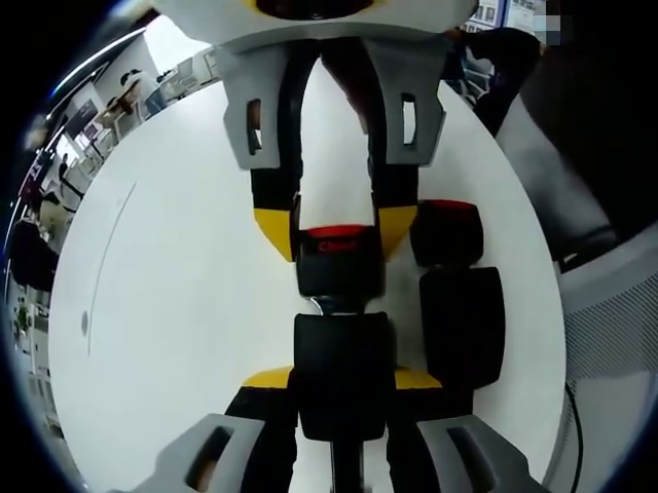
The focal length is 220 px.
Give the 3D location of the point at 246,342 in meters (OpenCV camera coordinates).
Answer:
(-0.064, 0.055, 0.133)

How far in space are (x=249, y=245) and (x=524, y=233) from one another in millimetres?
251

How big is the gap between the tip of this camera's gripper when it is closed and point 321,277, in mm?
53

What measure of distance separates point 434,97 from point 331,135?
16.2 cm

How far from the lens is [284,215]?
118 millimetres

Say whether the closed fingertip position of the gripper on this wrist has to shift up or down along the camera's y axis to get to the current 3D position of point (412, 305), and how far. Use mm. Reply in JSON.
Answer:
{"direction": "up", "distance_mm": 30}

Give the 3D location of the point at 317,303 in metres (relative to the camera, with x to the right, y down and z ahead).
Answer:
(-0.013, 0.025, 0.131)

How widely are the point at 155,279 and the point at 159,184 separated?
151mm

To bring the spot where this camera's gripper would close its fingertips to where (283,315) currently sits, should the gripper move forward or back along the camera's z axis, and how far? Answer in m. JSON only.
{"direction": "forward", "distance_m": 0.024}

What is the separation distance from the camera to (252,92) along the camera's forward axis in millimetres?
69

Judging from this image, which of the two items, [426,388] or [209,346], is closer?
[426,388]

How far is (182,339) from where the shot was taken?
134mm

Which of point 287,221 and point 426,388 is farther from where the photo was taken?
point 287,221

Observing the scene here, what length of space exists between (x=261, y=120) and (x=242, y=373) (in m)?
0.15

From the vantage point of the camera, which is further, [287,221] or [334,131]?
[334,131]

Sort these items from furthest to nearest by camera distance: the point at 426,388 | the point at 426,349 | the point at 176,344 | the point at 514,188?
1. the point at 514,188
2. the point at 176,344
3. the point at 426,349
4. the point at 426,388

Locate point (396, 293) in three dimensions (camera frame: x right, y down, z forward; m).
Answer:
(0.039, 0.021, 0.142)

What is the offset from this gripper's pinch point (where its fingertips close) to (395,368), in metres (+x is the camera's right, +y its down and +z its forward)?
(0.025, -0.004, -0.016)

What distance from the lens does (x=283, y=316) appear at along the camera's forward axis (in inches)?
5.49

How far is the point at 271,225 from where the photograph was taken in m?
0.12

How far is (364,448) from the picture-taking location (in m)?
0.10

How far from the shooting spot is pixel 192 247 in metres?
0.17

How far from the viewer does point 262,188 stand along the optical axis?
108 millimetres

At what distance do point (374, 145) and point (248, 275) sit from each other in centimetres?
12.2

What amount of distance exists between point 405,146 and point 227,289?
0.492 ft

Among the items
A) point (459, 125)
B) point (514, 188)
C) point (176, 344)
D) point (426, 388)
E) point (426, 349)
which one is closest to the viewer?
point (426, 388)

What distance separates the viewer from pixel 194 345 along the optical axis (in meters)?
0.13
